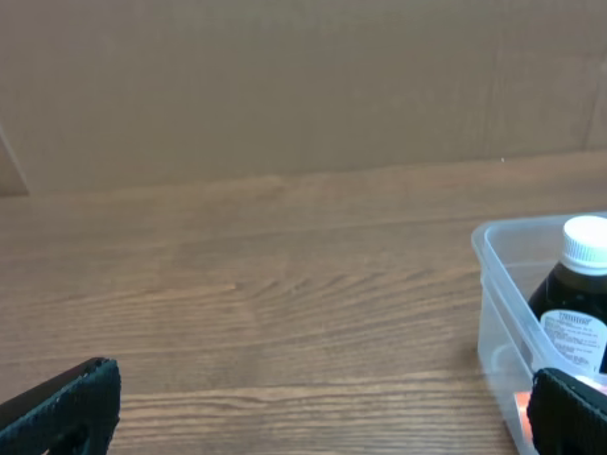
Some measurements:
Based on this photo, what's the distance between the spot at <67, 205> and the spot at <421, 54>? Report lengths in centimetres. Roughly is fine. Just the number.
51

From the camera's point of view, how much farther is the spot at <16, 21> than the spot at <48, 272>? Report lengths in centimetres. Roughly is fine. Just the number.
7

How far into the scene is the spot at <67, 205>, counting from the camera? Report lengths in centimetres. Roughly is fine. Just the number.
61

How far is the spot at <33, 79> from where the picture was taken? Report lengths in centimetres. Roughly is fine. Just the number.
57

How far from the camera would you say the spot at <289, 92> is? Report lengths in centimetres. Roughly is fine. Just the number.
56

